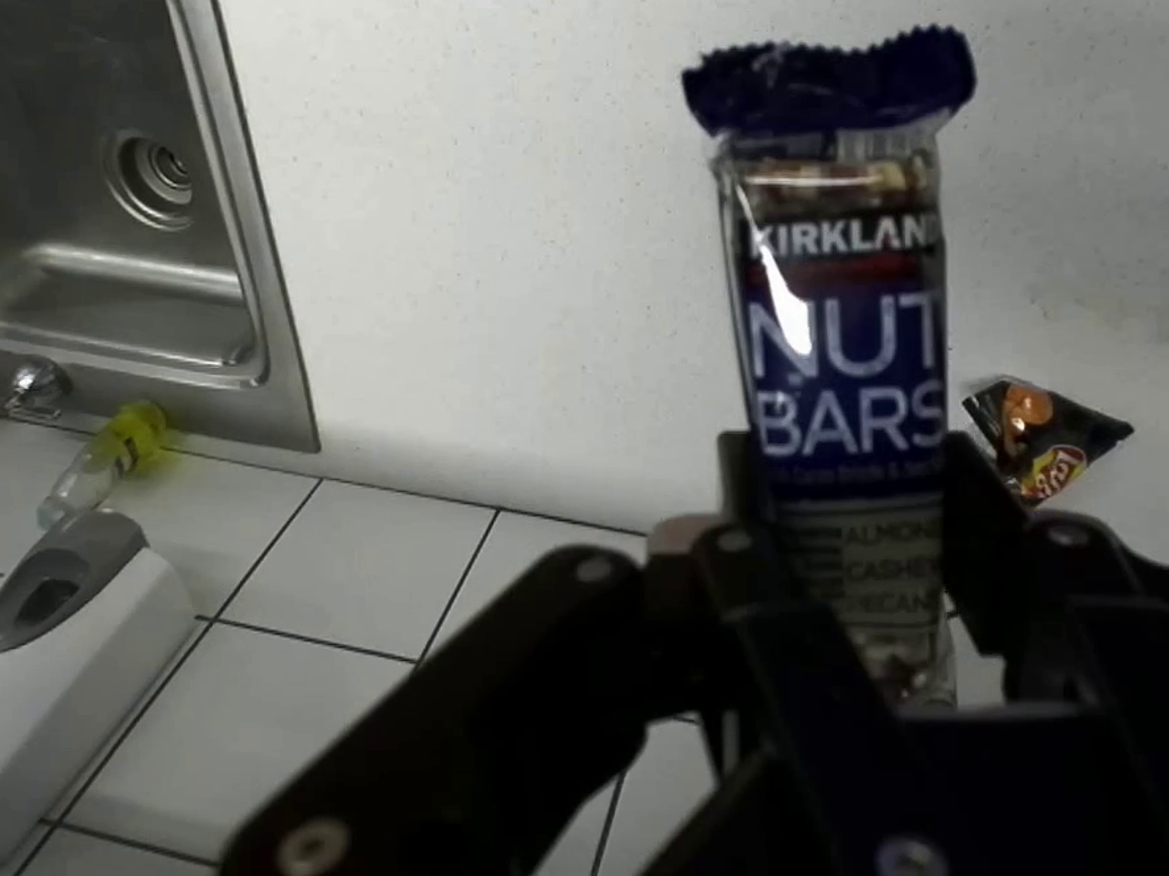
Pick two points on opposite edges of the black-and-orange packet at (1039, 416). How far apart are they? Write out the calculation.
Physical size ≈ 10.3 cm
Endpoints: (1011, 378), (1081, 471)
Size in pixels = √((1081 − 1011)² + (471 − 378)²) = 116 px
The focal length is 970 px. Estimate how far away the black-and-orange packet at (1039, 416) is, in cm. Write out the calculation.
Distance = focal length × physical size ÷ size in pixels = 970 × 10.3 ÷ 116 = 86.1 cm
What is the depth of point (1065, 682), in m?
0.104
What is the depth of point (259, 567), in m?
0.947
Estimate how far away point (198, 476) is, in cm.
105.6
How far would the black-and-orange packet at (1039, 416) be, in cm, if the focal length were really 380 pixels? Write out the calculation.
Distance = focal length × physical size ÷ size in pixels = 380 × 10.3 ÷ 116 = 33.7 cm
